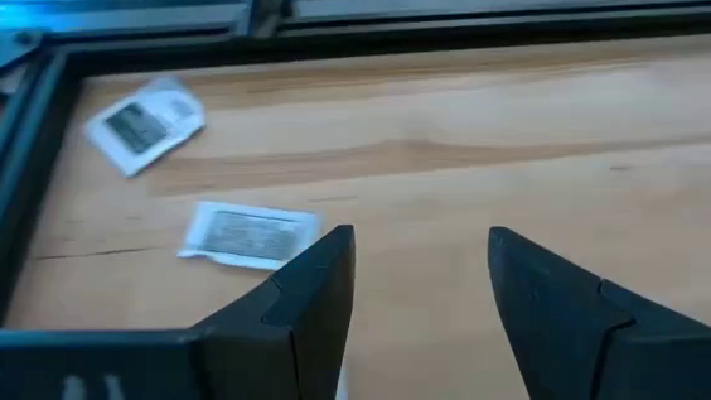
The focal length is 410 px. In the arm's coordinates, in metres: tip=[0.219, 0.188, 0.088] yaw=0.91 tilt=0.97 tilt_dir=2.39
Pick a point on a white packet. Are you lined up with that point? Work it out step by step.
White packet: pixel (149, 123)
Spot straight below the gripper: (391, 335)
Error right in the picture ≈ -0.140 m
Error up in the picture ≈ 0.114 m
Picture right, in the arm's axes = (cos(yaw), sin(yaw)) = (cos(0.91), sin(0.91)) = (0.614, 0.790)
Picture up, in the arm's axes = (-sin(yaw), cos(yaw)) = (-0.790, 0.614)
Move = error right * picture right + error up * picture up = -0.140 * (0.614, 0.790) + 0.114 * (-0.790, 0.614) = (-0.176, -0.041) m
Target = tip + move = (0.219, 0.188) + (-0.176, -0.041) = (0.043, 0.147) m
Distance to move = sqrt((-0.176)^2 + (-0.041)^2) = 0.181 m
Lined up (within 0.02 m)? 0.181 >= 0.02, so no
